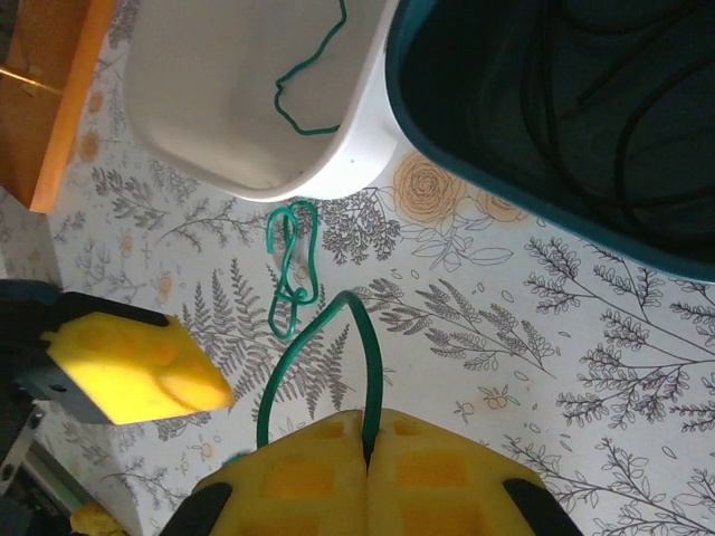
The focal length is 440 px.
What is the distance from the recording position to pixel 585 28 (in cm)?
18.7

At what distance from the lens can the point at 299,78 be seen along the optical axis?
264mm

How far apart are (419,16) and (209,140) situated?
16.5 centimetres

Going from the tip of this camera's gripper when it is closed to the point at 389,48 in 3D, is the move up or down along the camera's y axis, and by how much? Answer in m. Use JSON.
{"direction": "up", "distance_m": 0.118}

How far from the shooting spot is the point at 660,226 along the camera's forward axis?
17.3cm

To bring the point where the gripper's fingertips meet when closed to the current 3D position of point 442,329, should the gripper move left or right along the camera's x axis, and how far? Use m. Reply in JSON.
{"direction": "right", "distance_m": 0.040}

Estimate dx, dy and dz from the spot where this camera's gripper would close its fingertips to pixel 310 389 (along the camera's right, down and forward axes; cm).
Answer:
(-3.1, 3.5, 16.2)

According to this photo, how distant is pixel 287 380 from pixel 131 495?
18.3 cm

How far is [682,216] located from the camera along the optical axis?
0.557ft

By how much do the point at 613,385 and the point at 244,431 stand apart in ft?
0.698

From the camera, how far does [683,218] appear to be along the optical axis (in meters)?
0.170

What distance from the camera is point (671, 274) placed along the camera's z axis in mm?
120

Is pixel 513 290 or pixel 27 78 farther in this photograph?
pixel 27 78

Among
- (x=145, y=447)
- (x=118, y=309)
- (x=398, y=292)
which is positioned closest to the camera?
(x=118, y=309)

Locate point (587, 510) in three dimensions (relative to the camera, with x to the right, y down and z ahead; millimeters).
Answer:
(97, 104, 184)

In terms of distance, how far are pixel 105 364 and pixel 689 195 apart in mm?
225

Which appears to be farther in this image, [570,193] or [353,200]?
[353,200]

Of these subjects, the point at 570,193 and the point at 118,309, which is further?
the point at 570,193

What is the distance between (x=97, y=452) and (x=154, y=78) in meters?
0.298

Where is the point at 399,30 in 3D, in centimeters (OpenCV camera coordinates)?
(1.4, -8.9, 16.2)

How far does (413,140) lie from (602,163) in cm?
8.8

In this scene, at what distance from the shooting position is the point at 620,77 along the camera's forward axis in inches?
7.13

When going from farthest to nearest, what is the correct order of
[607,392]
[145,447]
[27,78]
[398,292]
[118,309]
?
[27,78] > [145,447] > [398,292] > [607,392] > [118,309]

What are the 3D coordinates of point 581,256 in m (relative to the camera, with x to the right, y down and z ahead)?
(0.096, -0.005, 0.189)

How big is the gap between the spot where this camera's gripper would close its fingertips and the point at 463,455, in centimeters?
2.8

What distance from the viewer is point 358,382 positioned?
240 millimetres

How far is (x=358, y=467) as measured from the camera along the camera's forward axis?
0.067 m
